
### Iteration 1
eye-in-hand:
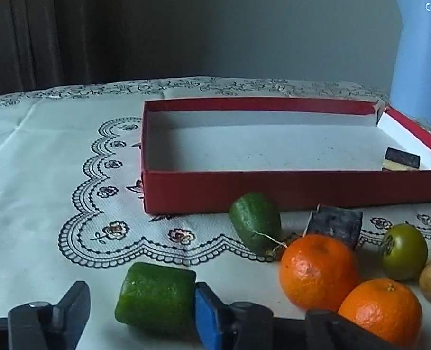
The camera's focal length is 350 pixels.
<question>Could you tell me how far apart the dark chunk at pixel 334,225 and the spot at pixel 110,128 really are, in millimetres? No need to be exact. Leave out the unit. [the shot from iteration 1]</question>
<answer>303</answer>
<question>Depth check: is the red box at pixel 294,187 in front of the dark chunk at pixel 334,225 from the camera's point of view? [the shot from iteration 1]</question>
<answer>No.</answer>

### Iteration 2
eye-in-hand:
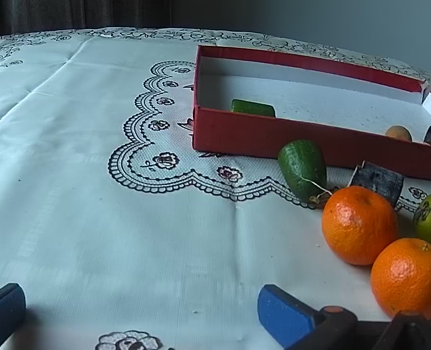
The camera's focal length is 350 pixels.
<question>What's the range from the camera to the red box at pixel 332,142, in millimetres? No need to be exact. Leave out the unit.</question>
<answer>250</answer>

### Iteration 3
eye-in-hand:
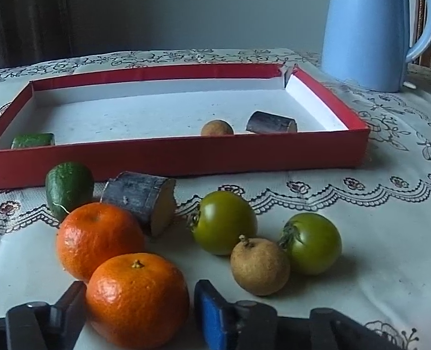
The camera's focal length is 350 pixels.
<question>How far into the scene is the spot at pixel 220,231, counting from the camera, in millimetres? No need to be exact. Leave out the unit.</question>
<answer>184</answer>
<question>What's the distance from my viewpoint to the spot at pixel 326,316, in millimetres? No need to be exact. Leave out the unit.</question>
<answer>93</answer>
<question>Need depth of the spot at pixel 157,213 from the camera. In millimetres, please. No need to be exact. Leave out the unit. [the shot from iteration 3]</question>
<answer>190</answer>
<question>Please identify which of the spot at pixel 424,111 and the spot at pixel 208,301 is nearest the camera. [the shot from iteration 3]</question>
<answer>spot at pixel 208,301</answer>
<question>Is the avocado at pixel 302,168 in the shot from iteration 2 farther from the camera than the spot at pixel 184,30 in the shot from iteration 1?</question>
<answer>No.</answer>
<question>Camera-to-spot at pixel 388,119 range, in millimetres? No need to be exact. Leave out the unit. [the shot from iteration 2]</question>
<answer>366</answer>
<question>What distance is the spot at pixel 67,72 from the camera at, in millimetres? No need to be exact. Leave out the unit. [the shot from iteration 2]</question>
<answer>385</answer>
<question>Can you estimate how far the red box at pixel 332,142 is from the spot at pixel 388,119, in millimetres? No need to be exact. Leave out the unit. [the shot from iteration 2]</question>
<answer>166</answer>
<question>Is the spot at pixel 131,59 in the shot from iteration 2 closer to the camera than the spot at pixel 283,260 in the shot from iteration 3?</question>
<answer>No.</answer>
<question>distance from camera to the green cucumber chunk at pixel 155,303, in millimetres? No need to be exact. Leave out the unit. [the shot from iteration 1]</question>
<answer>149</answer>
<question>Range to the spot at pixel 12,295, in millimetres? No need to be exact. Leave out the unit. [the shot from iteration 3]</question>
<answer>153</answer>
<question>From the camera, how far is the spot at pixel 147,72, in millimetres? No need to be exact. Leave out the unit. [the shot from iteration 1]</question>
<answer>1317</answer>
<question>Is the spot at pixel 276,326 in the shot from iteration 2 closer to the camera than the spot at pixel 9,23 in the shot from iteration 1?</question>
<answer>Yes.</answer>
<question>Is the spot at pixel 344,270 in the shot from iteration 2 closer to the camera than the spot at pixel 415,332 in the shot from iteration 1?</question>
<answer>No.</answer>
